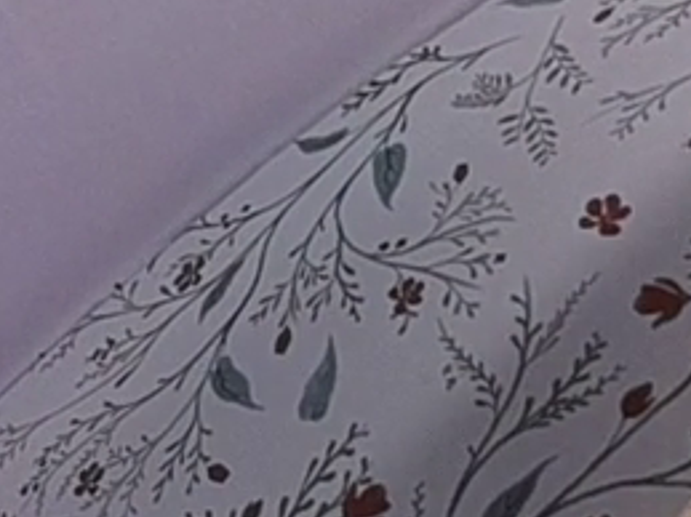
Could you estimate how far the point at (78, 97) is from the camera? 371mm
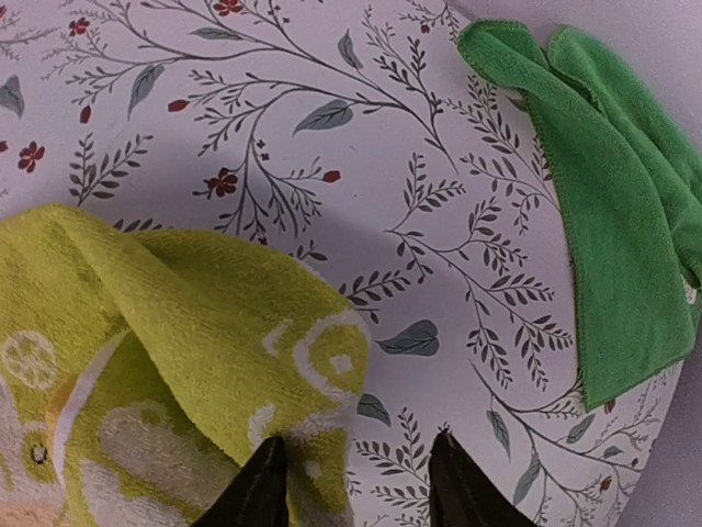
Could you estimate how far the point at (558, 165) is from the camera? 209mm
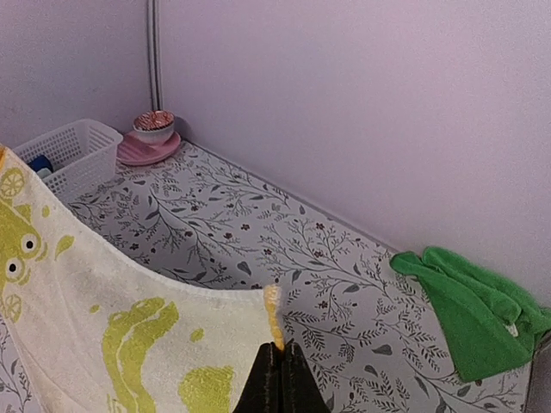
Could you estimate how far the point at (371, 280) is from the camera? 474mm
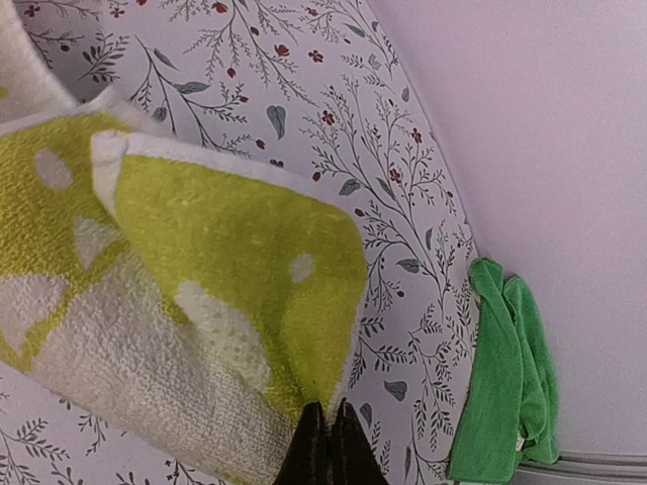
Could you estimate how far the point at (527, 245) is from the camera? 376mm
